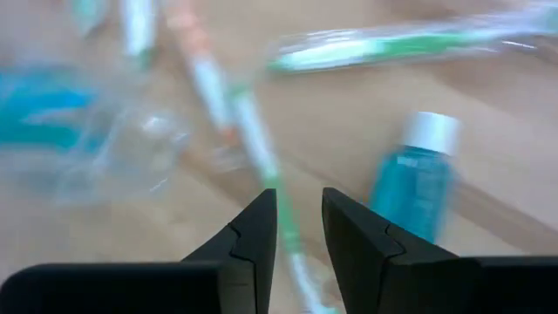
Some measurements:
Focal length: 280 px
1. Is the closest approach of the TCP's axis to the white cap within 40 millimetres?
No
